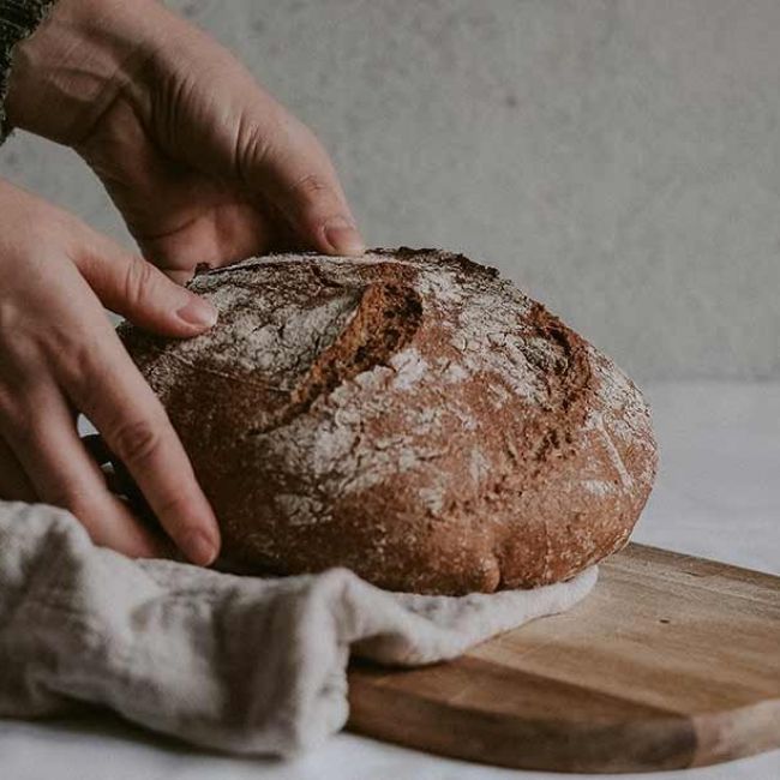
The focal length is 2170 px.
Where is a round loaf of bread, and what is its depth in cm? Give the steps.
Position in the image: (401, 424)
Edge pixels: (124, 341), (649, 485)
Apparent size = √((649 - 124)² + (485 - 341)²) = 544 px
Real size ≈ 19.5 cm
Depth = focal length · real size / apparent size = 2170 · 19.5 / 544 = 77.8 cm
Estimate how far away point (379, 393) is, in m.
0.768
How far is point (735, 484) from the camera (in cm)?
113.2
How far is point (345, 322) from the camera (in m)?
0.792
